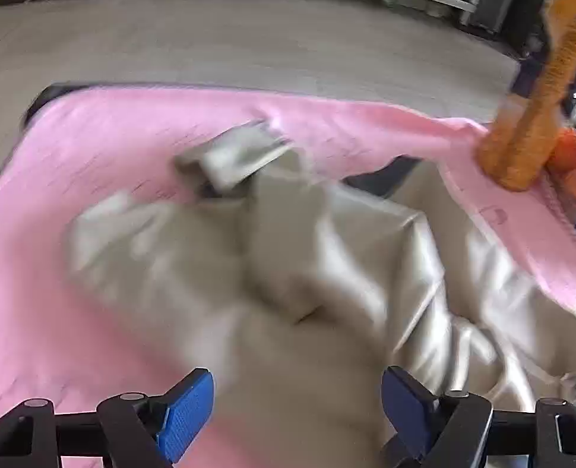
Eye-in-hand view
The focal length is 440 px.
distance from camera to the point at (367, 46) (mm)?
1686mm
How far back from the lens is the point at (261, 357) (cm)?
29.2cm
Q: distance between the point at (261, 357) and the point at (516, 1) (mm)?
2430mm
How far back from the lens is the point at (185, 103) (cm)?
50.9cm
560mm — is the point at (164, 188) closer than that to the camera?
yes
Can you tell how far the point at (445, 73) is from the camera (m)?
1.650m
